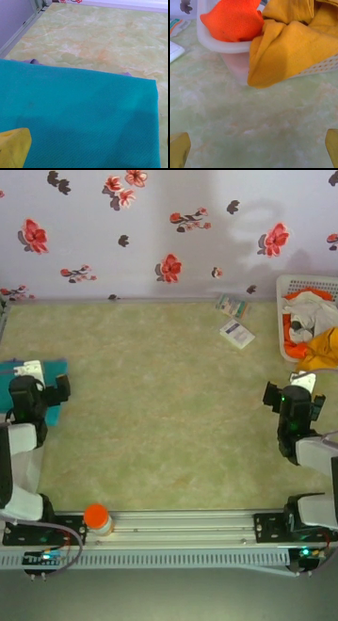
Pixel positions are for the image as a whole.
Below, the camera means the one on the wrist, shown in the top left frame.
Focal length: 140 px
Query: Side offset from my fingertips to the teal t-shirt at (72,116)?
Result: left 2.4cm
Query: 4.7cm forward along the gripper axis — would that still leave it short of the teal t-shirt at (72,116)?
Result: no
